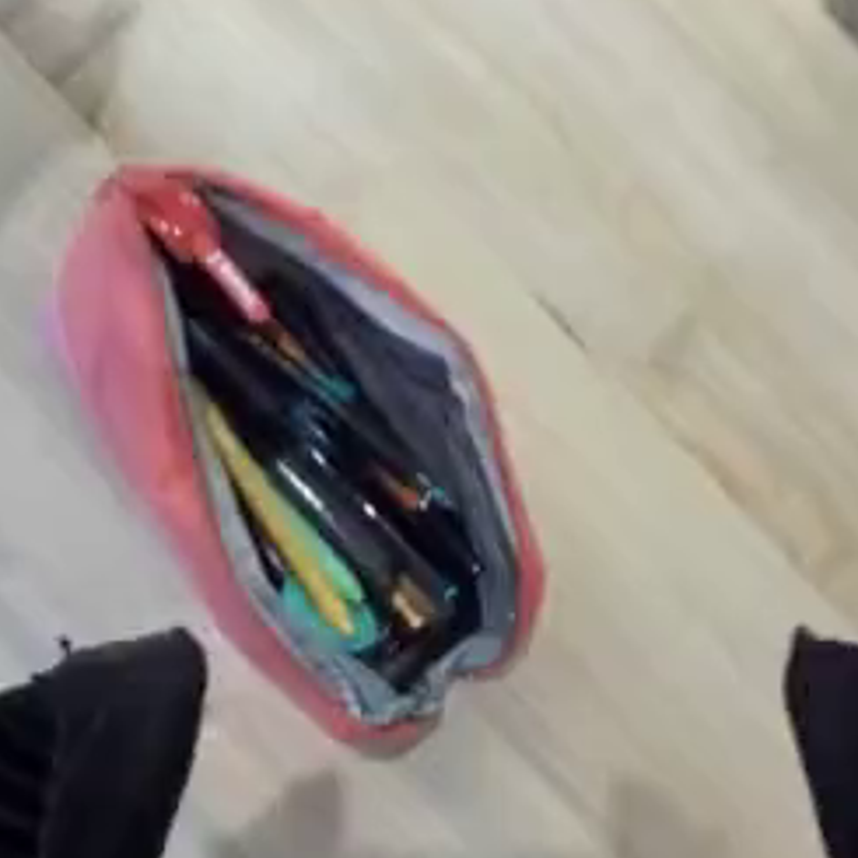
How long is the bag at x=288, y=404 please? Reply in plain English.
The object referred to as the bag at x=288, y=404 is roughly 8.0 inches long.
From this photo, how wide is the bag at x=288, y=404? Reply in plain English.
The estimated width of the bag at x=288, y=404 is 4.4 inches.
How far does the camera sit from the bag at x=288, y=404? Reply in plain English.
The estimated depth of the bag at x=288, y=404 from the camera is 18.6 inches.
